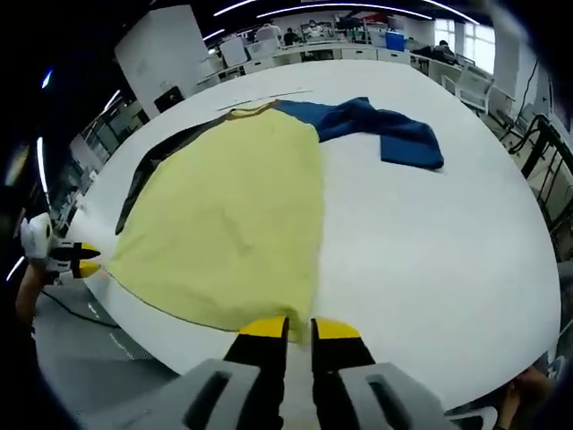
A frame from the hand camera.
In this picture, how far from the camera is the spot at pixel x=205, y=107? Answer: I'd estimate 52.5 cm.
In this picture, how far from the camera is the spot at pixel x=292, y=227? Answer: I'd estimate 17.1 cm.
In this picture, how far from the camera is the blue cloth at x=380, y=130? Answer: I'd estimate 23.0 cm.
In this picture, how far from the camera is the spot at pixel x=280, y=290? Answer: I'd estimate 14.1 cm.
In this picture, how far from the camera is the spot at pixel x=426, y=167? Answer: I'd estimate 18.3 cm.
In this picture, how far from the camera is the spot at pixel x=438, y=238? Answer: I'd estimate 13.7 cm.
